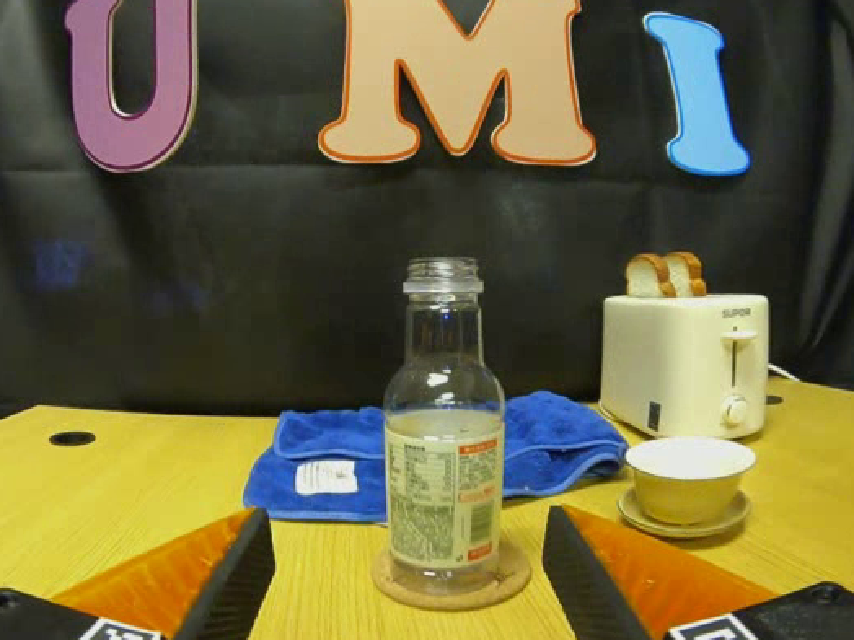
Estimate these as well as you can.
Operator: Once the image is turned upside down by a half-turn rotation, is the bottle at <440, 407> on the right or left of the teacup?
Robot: right
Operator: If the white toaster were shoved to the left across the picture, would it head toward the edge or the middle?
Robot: the middle
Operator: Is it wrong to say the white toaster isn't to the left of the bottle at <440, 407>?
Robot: no
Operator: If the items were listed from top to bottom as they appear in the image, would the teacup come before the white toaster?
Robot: no
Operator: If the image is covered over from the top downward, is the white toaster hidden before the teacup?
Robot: yes
